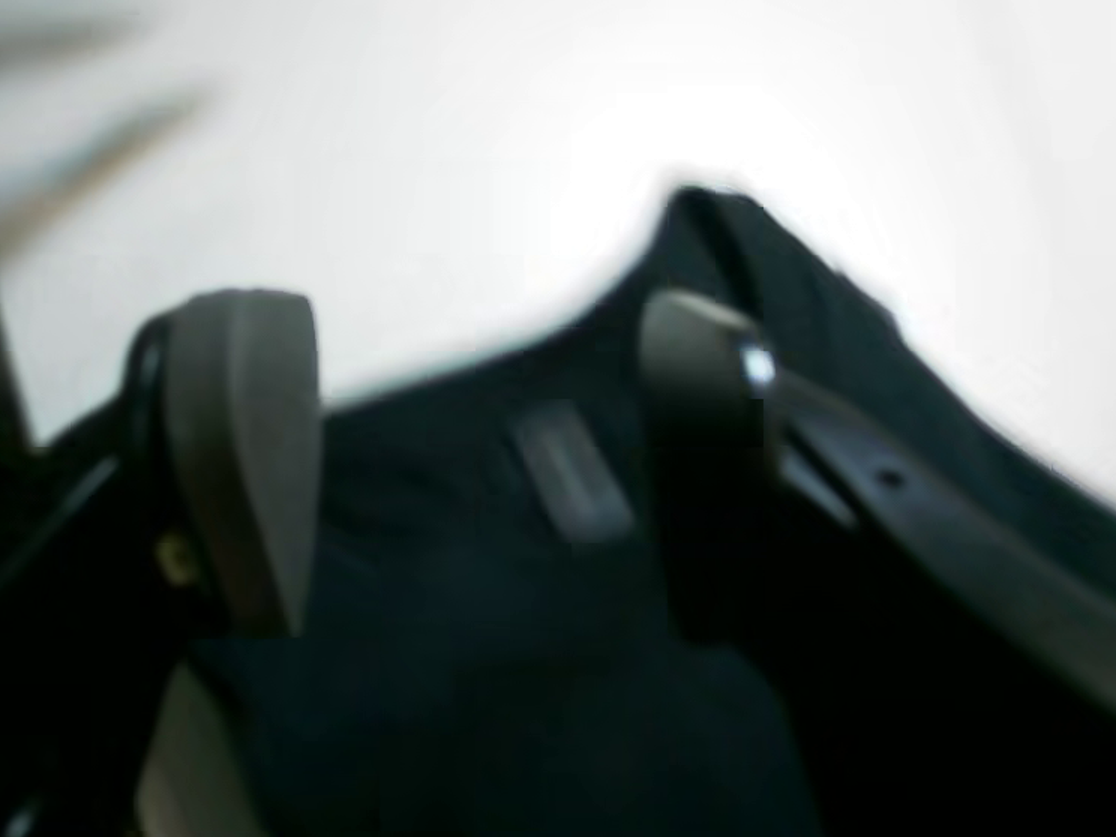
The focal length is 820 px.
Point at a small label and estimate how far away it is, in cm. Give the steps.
Pixel: (572, 470)
Edges: (533, 407), (606, 542)
Apparent size = sqrt((606 - 533)^2 + (542 - 407)^2) = 153 px
Physical size: about 4.6 cm
Depth = focal length * physical size / apparent size = 820 * 4.6 / 153 = 24.7 cm
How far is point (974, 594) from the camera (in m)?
0.06
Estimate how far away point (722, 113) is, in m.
0.31
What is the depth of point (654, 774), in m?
0.21
